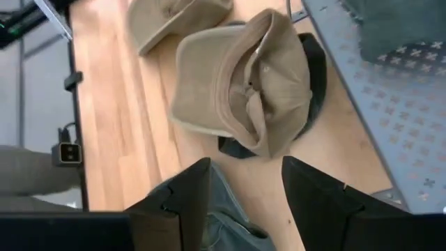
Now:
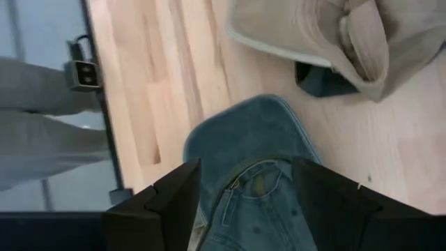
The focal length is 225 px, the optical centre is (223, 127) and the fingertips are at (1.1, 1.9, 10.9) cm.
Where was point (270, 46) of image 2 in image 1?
[197, 126]
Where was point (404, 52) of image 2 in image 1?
[288, 122]
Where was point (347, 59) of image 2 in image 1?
[247, 131]
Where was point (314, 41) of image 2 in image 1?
[226, 121]
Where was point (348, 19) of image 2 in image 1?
[248, 104]
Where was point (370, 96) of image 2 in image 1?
[264, 155]
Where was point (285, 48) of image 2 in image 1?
[206, 127]
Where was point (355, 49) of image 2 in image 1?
[253, 123]
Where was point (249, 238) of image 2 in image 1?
out of view
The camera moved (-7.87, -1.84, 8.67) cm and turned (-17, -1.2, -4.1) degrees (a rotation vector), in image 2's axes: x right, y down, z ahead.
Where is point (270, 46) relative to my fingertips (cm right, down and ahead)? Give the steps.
Same point in image 1: (197, 126)
Lens distortion: small
Corrected for the turn = (197, 126) rotated by (17, 1.2, 4.1) degrees = (203, 55)
Parallax in x = 203 − 270 = -67 px
Pixels from centre = 203 − 223 = -20 px
Depth = (focal length × move right − pixels from centre × move ahead) / parallax = (225 × (-7.87) − (-20) × 8.67) / (-67) = (-1770.75 − (-173.4)) / (-67) = -1597.35 / (-67) = 23.8 cm
Right of the camera = (x − centre x) × depth / focal length = (270 − 223) × 23.8 / 225 = 5.0 cm
Down from the camera = (y − centre y) × depth / focal length = (46 − 127) × 23.8 / 225 = -8.6 cm
Offset = (right, down, depth) − fingertips = (5.0, -8.6, 23.8) − (1.1, 1.9, 10.9) = (3.9, -10.5, 12.9) cm
If I closed now, would that point be between the fingertips? no
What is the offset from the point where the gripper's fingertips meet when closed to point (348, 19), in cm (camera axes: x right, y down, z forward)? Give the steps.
Same point in image 1: (248, 104)
Lens distortion: small
Corrected for the turn = (248, 104) rotated by (17, 1.2, 4.1) degrees = (259, 34)
Parallax in x = 259 − 348 = -89 px
Pixels from centre = 259 − 223 = 36 px
Depth = (focal length × move right − pixels from centre × move ahead) / parallax = (225 × (-7.87) − 36 × 8.67) / (-89) = (-1770.75 − 312.12) / (-89) = -2082.87 / (-89) = 23.4 cm
Right of the camera = (x − centre x) × depth / focal length = (348 − 223) × 23.4 / 225 = 13.0 cm
Down from the camera = (y − centre y) × depth / focal length = (19 − 127) × 23.4 / 225 = -11.2 cm
Offset = (right, down, depth) − fingertips = (13.0, -11.2, 23.4) − (1.1, 1.9, 10.9) = (11.9, -13.1, 12.5) cm
If I closed now, would that point be between the fingertips? no
